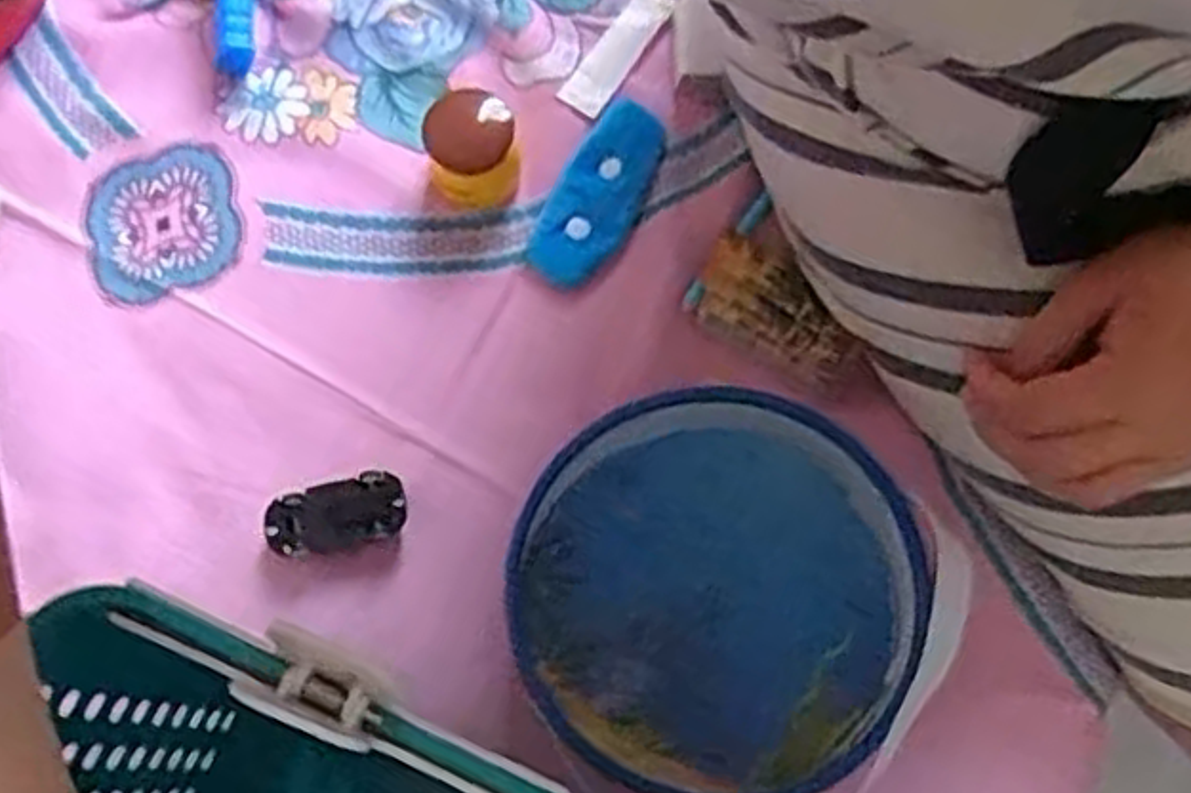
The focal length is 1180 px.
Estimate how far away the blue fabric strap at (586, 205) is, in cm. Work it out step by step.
Opposite edges: (650, 112), (547, 283)
Physical size ≈ 10.4 cm
Size in pixels = sqrt((650 - 547)^2 + (283 - 112)^2) = 200 px
Distance = focal length * physical size / size in pixels = 1180 * 10.4 / 200 = 61.4 cm
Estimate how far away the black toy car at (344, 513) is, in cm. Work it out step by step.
Opposite edges: (264, 539), (407, 499)
Physical size ≈ 7.2 cm
Size in pixels = sqrt((407 - 264)^2 + (539 - 499)^2) = 148 px
Distance = focal length * physical size / size in pixels = 1180 * 7.2 / 148 = 57.4 cm
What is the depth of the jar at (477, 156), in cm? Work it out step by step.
Opposite edges: (471, 87), (471, 211)
Physical size ≈ 6.4 cm
Size in pixels = 211 - 87 = 124 px
Distance = focal length * physical size / size in pixels = 1180 * 6.4 / 124 = 60.9 cm
